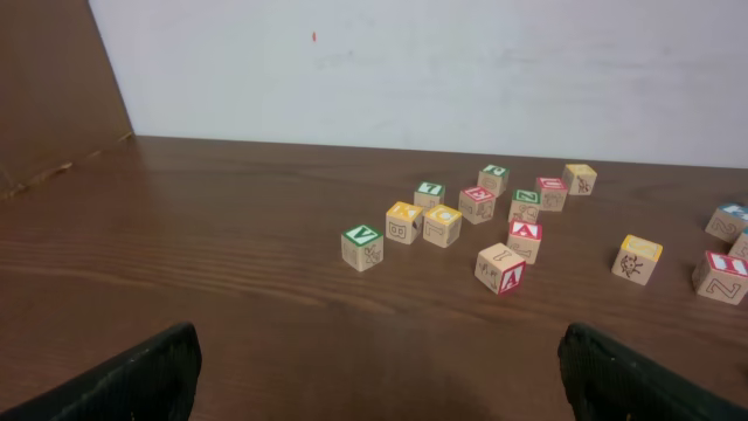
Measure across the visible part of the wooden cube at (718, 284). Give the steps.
Actual size ~ 3.8 cm
Opposite edges: (715, 299), (726, 257)
Size in pixels = sqrt((726 - 715)**2 + (299 - 257)**2) = 43 px
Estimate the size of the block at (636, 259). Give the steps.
Actual size ~ 3.9 cm
Opposite edges: (628, 278), (645, 240)
Size in pixels = sqrt((645 - 628)**2 + (278 - 240)**2) = 42 px
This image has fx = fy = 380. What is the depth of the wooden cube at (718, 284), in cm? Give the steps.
Depth = focal length * actual size / size in pixels = 380 * 3.8 / 43 = 33.6 cm
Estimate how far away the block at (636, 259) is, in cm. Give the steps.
Depth = focal length * actual size / size in pixels = 380 * 3.9 / 42 = 35.3 cm
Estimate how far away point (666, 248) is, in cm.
39.4
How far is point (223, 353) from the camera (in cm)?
28.5
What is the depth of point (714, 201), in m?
0.475
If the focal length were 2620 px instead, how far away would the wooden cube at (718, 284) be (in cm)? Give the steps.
Depth = focal length * actual size / size in pixels = 2620 * 3.8 / 43 = 231.5 cm
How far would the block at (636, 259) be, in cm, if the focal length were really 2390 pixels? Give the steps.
Depth = focal length * actual size / size in pixels = 2390 * 3.9 / 42 = 221.9 cm
